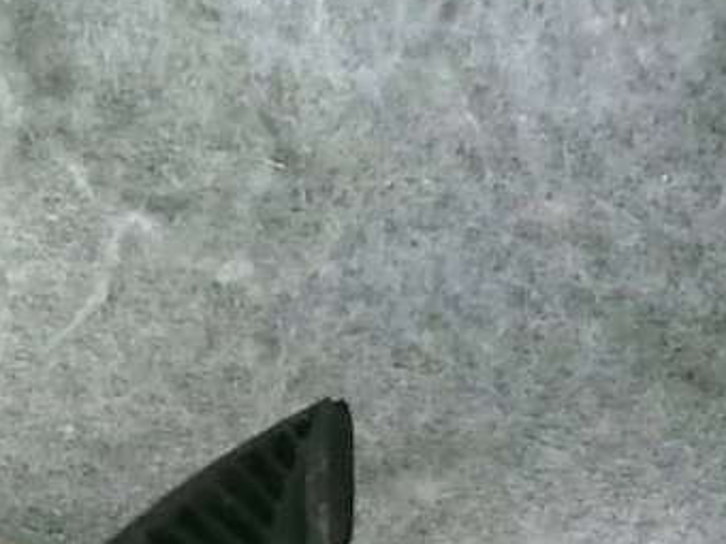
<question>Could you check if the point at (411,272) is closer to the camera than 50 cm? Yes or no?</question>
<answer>Yes.</answer>
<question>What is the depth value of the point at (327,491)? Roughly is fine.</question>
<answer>Approx. 12 cm.</answer>
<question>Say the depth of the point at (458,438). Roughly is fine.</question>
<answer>Approx. 23 cm.</answer>
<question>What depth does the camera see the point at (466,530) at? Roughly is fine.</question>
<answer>Approx. 24 cm.</answer>
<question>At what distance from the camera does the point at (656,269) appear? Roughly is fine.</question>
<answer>Approx. 20 cm.</answer>
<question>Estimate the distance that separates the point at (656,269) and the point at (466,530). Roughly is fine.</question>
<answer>Approx. 9 cm.</answer>
